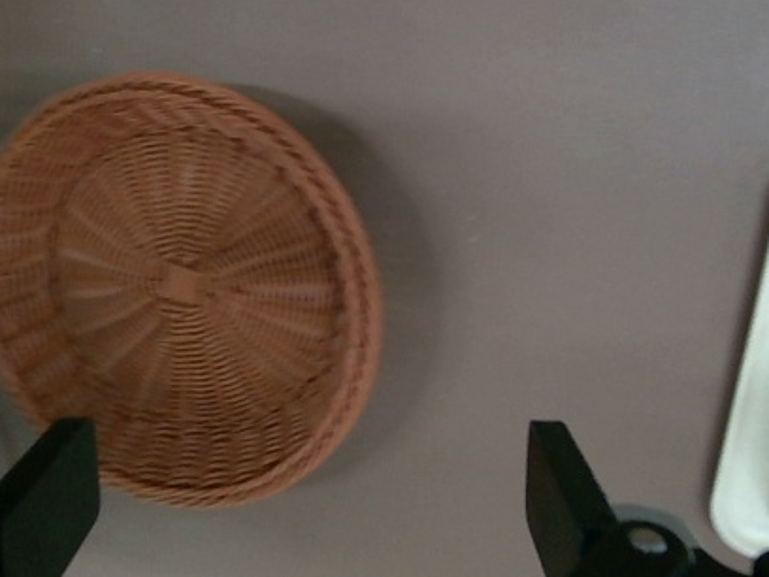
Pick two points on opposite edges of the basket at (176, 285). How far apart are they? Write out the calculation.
Physical span ≈ 28.6 cm
Opposite edges: (5, 148), (349, 427)
Span in the image = √((349 − 5)² + (427 − 148)²) = 443 px
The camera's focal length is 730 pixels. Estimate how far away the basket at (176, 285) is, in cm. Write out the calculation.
Distance from the camera = focal length × physical span ÷ span in the image = 730 × 28.6 ÷ 443 = 47.1 cm
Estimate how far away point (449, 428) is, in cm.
50.4
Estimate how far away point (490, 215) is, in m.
0.471
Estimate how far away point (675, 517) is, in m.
0.482
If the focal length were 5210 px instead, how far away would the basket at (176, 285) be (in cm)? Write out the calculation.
Distance from the camera = focal length × physical span ÷ span in the image = 5210 × 28.6 ÷ 443 = 336.4 cm
